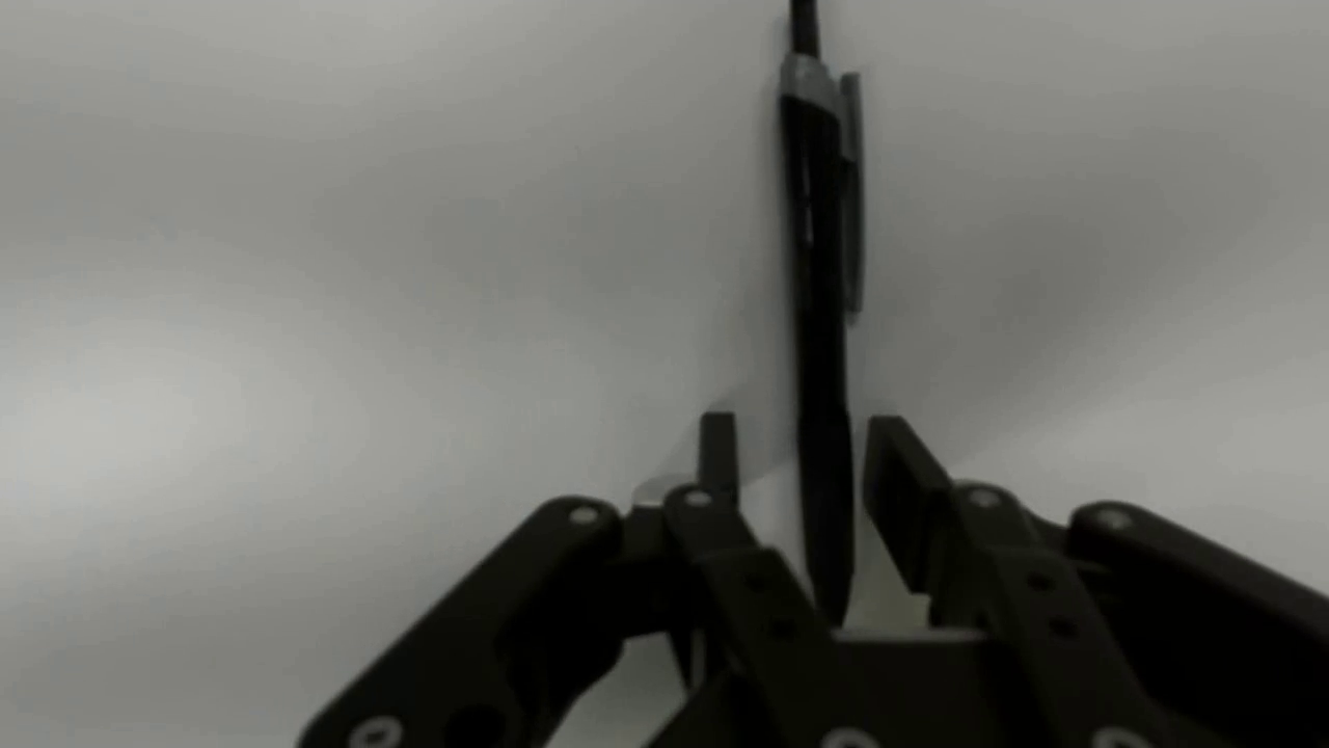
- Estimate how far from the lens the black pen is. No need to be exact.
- 14 cm
